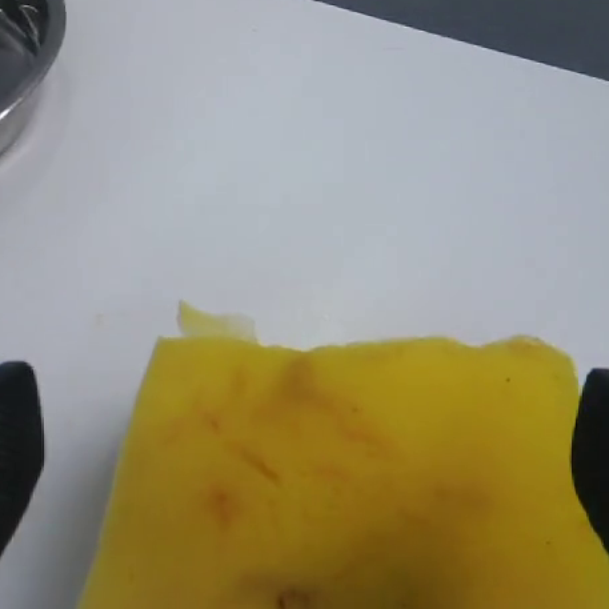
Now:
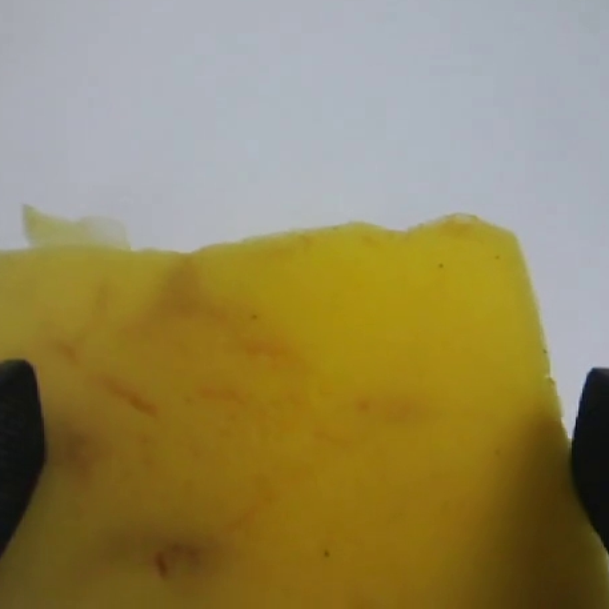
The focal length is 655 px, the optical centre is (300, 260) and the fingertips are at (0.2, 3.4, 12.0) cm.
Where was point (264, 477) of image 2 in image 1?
[359, 543]
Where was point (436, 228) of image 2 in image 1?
[505, 346]
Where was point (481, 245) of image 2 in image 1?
[542, 365]
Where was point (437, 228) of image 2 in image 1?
[506, 347]
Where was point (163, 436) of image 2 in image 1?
[281, 499]
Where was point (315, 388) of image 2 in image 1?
[401, 474]
